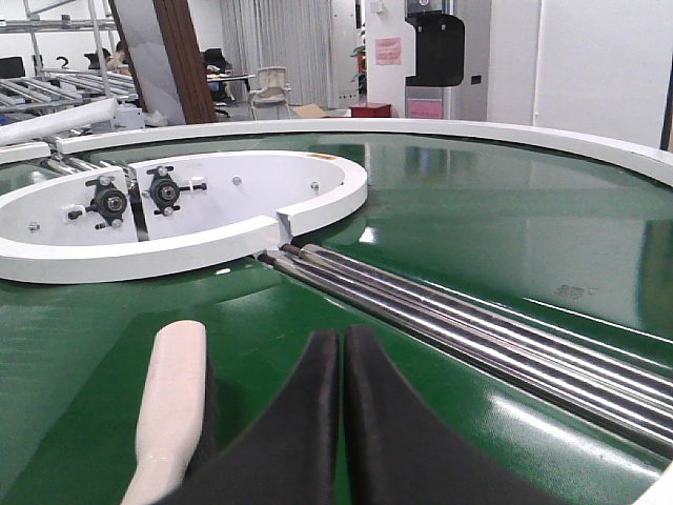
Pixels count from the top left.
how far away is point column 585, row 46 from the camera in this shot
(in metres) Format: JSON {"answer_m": 3.174}
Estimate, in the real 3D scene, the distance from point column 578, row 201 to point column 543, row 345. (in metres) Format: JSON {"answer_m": 0.439}
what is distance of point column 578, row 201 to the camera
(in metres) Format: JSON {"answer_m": 0.816}
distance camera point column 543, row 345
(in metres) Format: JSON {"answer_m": 0.453}
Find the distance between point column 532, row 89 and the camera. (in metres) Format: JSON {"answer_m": 3.450}
